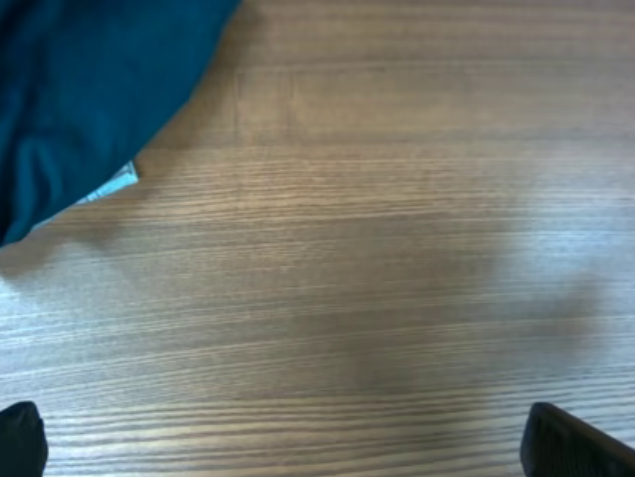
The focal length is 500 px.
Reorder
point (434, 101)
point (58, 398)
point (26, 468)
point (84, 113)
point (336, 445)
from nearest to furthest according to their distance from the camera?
point (26, 468) → point (84, 113) → point (58, 398) → point (336, 445) → point (434, 101)

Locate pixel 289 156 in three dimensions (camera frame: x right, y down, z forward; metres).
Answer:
(-0.020, -0.056, 0.341)

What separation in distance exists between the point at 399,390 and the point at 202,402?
135mm

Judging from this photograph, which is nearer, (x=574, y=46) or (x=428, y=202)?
(x=428, y=202)

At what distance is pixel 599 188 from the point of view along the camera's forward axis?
1.266 feet

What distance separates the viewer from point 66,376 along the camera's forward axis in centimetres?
30.3

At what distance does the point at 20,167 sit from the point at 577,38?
39.4cm

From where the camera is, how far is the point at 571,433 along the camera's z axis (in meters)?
0.08

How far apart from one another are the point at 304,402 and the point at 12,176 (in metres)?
0.22

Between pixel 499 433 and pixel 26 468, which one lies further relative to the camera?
pixel 499 433

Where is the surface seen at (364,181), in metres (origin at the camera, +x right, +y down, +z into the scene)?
(0.032, -0.040, 0.350)

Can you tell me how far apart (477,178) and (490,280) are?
75 millimetres

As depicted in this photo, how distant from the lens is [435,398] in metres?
0.35

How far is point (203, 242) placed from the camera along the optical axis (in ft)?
1.07

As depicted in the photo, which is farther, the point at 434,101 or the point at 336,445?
the point at 434,101

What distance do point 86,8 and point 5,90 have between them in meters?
0.06

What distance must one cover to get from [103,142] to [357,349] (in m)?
0.21

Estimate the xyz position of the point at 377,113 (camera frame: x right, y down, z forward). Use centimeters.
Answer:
(4.2, -8.7, 35.5)

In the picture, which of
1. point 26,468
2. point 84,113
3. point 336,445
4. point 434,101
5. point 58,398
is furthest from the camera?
point 434,101

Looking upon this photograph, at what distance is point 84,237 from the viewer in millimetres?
311

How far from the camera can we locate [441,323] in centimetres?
35.5

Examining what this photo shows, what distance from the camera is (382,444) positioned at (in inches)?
13.47

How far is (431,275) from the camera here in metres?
0.36
